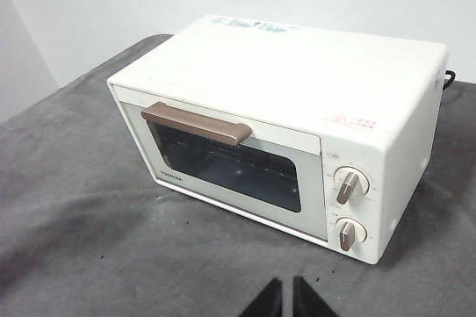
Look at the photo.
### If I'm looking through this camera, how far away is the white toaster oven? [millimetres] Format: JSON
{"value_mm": 373}

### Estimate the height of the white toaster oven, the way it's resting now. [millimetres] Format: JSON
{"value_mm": 206}

